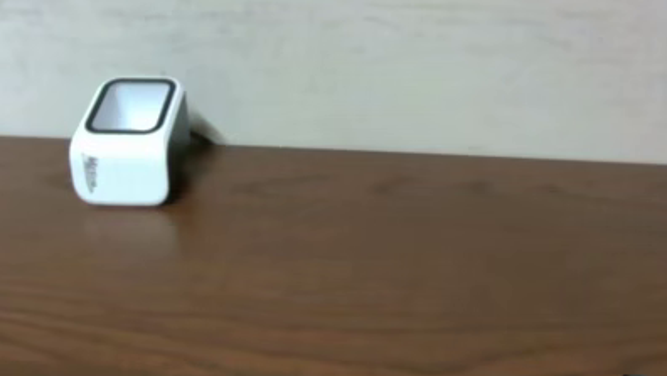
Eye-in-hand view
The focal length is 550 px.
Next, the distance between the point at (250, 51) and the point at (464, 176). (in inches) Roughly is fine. 10 inches
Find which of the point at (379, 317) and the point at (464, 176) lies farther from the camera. the point at (464, 176)
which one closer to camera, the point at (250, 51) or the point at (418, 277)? the point at (418, 277)
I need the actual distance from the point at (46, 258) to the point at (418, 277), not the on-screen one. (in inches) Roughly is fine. 11 inches
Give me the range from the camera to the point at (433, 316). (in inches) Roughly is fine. 14 inches
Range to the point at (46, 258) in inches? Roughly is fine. 17 inches
